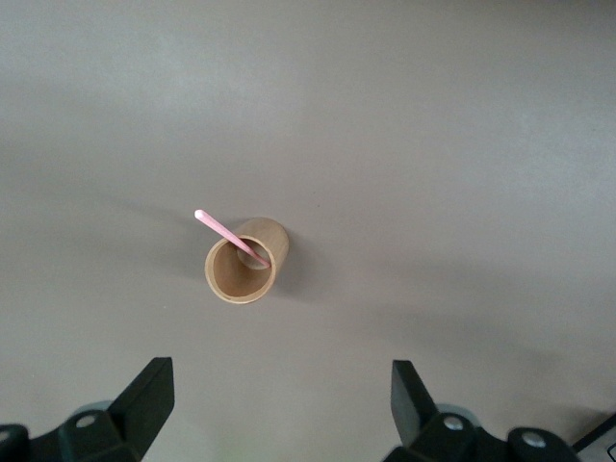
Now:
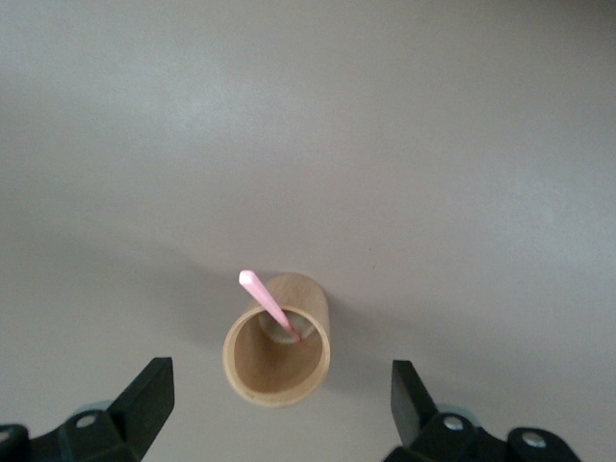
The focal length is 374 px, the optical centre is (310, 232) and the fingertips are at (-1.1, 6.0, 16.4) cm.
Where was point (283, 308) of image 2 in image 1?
[240, 236]
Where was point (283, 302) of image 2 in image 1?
[240, 233]
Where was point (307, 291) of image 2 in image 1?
[264, 226]
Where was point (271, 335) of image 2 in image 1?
[248, 264]
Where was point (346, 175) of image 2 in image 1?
[290, 135]
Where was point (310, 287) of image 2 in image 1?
[269, 224]
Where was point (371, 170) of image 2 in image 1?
[309, 129]
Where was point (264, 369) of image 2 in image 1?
[239, 284]
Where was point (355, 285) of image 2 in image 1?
[307, 221]
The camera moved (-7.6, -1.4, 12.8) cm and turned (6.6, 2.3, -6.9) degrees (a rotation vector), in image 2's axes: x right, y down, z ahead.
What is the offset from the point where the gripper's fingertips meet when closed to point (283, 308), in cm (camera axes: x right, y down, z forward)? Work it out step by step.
Match in image 1: (240, 236)
Lens distortion: small
Corrected for the turn = (240, 236) rotated by (-6.6, -2.3, 6.9) degrees = (221, 270)
Disparity in x = 221 − 283 = -62 px
Pixels from centre = 221 − 310 = -89 px
Depth = (focal length × move right − pixels from centre × move ahead) / disparity = (374 × (-7.6) − (-89) × 12.8) / (-62) = (-2842.4 − (-1139.2)) / (-62) = -1703.2 / (-62) = 27.5 cm
Right of the camera = (x − centre x) × depth / focal length = (283 − 310) × 27.5 / 374 = -2.0 cm
Down from the camera = (y − centre y) × depth / focal length = (308 − 232) × 27.5 / 374 = 5.6 cm
From the fingertips = (right, down, depth) − fingertips = (-2.0, 5.6, 27.5) − (-1.1, 6.0, 16.4) = (-0.9, -0.4, 11.1) cm
Would closing now pinch that exact spot? no
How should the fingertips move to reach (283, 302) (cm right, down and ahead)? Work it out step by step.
Match in image 1: (240, 233)
Lens distortion: small
Corrected for the turn = (240, 233) rotated by (-6.6, -2.3, 6.9) degrees = (222, 267)
Disparity in x = 222 − 283 = -61 px
Pixels from centre = 222 − 310 = -88 px
Depth = (focal length × move right − pixels from centre × move ahead) / disparity = (374 × (-7.6) − (-88) × 12.8) / (-61) = (-2842.4 − (-1126.4)) / (-61) = -1716 / (-61) = 28.1 cm
Right of the camera = (x − centre x) × depth / focal length = (283 − 310) × 28.1 / 374 = -2.0 cm
Down from the camera = (y − centre y) × depth / focal length = (302 − 232) × 28.1 / 374 = 5.3 cm
From the fingertips = (right, down, depth) − fingertips = (-2.0, 5.3, 28.1) − (-1.1, 6.0, 16.4) = (-0.9, -0.7, 11.7) cm
Would closing now pinch that exact spot? no
